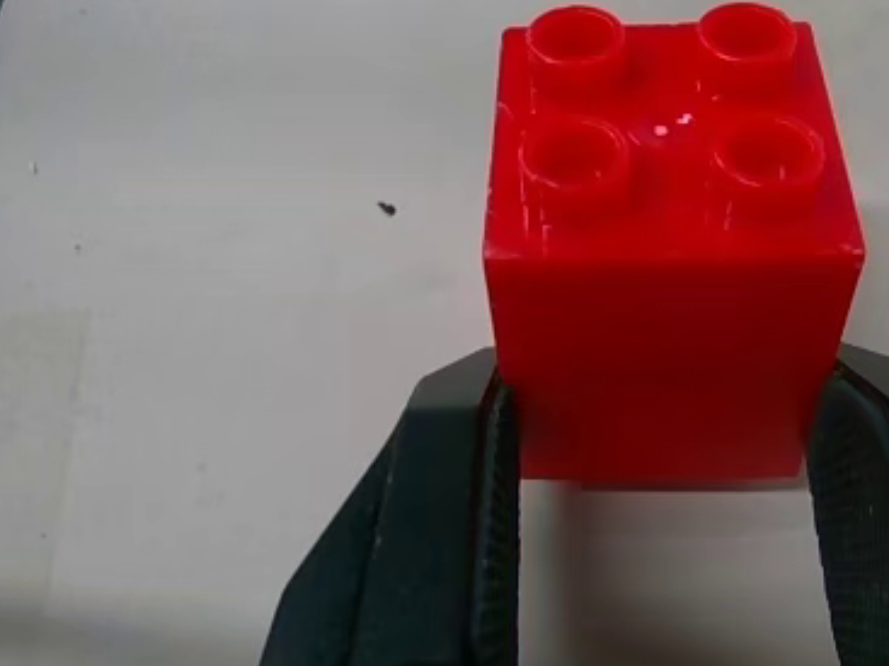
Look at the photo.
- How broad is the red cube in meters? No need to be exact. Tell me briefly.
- Somewhere near 0.03 m.
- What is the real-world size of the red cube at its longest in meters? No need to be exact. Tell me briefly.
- It's about 0.05 m long.
